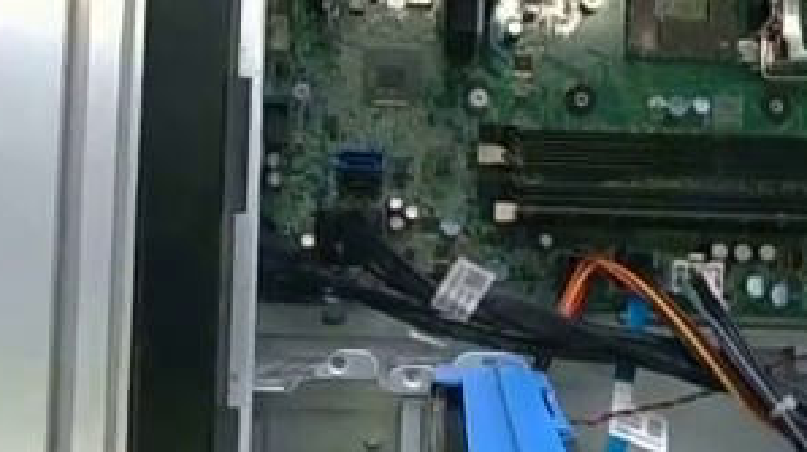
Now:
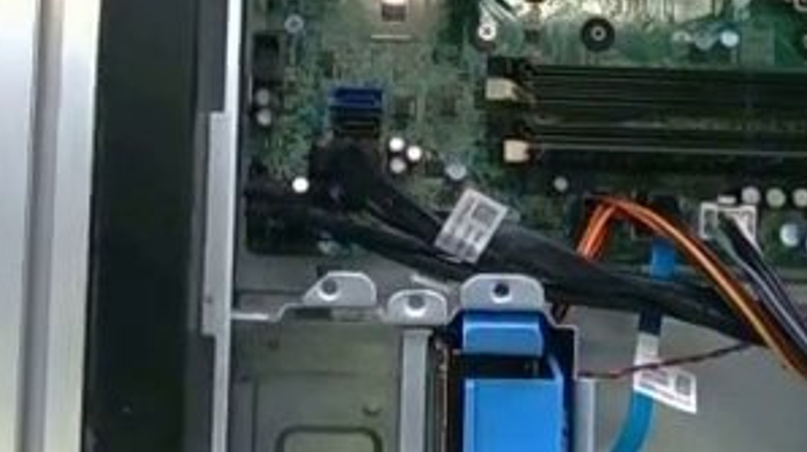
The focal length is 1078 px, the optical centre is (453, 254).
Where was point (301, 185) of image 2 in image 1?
[308, 241]
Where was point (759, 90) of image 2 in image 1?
[729, 153]
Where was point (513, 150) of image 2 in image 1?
[502, 211]
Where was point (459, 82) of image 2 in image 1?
[453, 144]
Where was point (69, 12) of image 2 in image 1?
[92, 76]
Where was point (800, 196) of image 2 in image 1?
[765, 250]
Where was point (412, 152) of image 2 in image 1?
[410, 211]
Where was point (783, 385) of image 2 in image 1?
[751, 421]
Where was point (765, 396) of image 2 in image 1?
[733, 431]
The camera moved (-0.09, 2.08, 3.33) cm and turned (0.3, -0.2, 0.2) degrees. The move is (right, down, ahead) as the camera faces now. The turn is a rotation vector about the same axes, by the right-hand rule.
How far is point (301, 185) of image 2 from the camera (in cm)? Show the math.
In image 1: (308, 241)
Lens distortion: small
Corrected for the turn = (308, 241) rotated by (-0.3, 0.2, -0.2) degrees = (312, 247)
Shift in y = 247 - 185 = 62 px
Pixels from centre = 247 - 254 = -7 px
Depth = (focal length * move down - pixels from centre * move ahead) / shift = (1078 * 2.08 - (-7) * 3.33) / 62 = (2242.24 - (-23.31)) / 62 = 2265.55 / 62 = 36.5 cm
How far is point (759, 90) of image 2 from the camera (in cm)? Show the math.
In image 1: (729, 153)
Lens distortion: small
Corrected for the turn = (729, 153) rotated by (-0.3, 0.2, -0.2) degrees = (733, 158)
Shift in y = 158 - 90 = 68 px
Pixels from centre = 158 - 254 = -96 px
Depth = (focal length * move down - pixels from centre * move ahead) / shift = (1078 * 2.08 - (-96) * 3.33) / 68 = (2242.24 - (-319.68)) / 68 = 2561.92 / 68 = 37.7 cm
